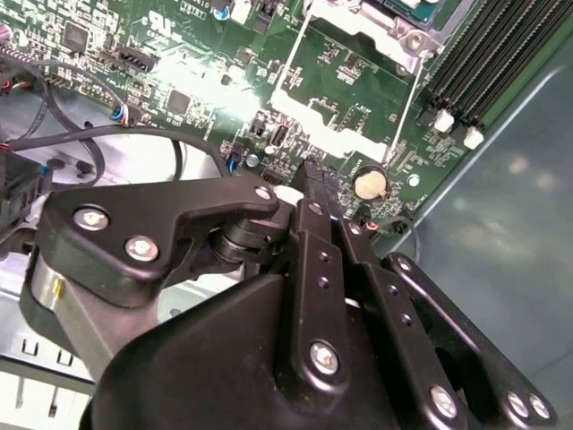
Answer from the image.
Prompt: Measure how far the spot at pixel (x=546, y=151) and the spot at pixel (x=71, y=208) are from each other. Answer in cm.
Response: 19.0cm.

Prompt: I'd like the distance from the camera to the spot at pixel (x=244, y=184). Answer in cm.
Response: 11.4cm.

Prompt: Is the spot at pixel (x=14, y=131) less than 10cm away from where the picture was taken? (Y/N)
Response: N.

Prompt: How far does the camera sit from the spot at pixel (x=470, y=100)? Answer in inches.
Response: 7.5in.

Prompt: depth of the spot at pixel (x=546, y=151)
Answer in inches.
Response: 6.4in.

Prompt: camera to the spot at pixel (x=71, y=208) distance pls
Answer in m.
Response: 0.070m.

